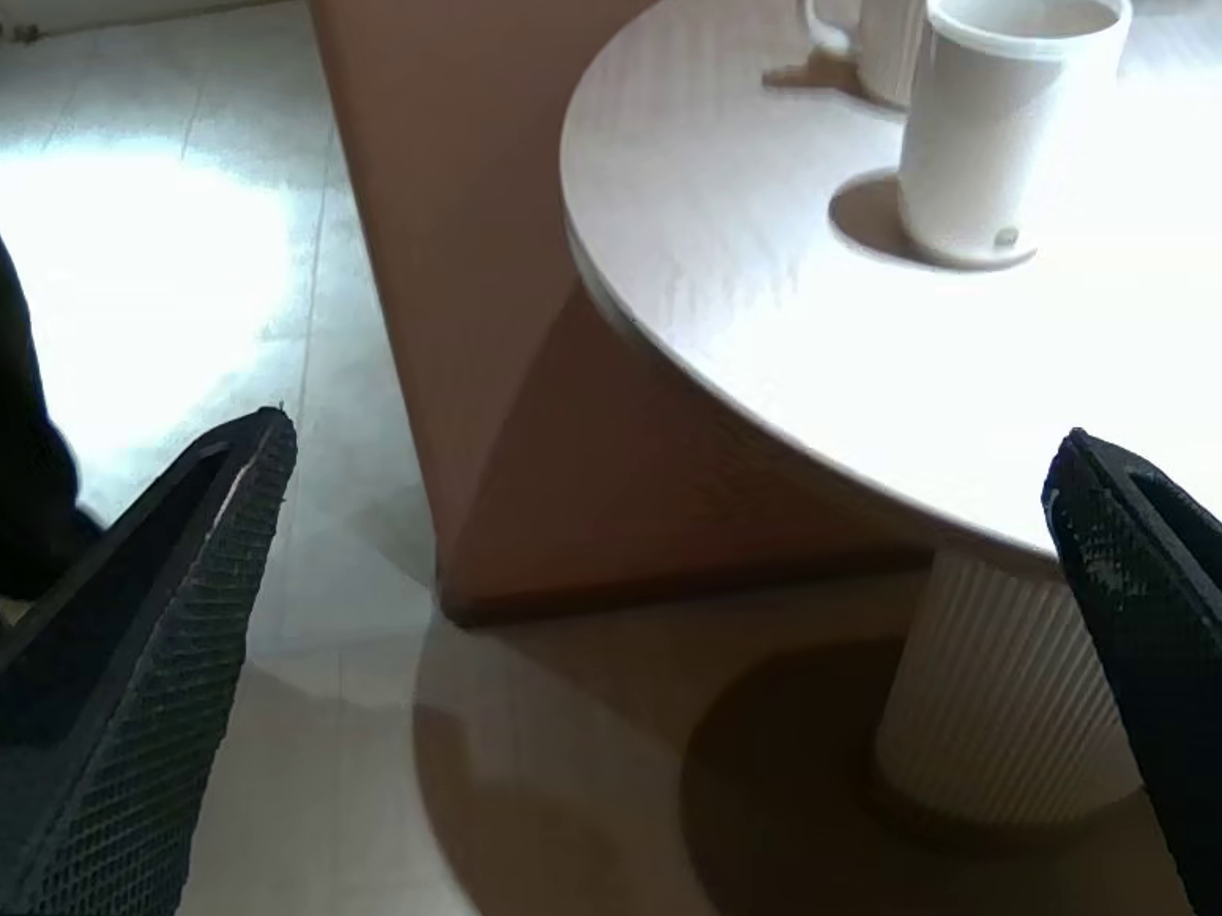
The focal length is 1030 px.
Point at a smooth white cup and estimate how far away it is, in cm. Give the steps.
Pixel: (998, 93)
Opposite edges: (914, 100), (1089, 130)
Apparent size = √((1089 − 914)² + (130 − 100)²) = 178 px
True size ≈ 6.9 cm
Depth = focal length × true size ÷ apparent size = 1030 × 6.9 ÷ 178 = 39.9 cm
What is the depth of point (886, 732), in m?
1.008
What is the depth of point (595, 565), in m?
1.208
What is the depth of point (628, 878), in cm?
101.4
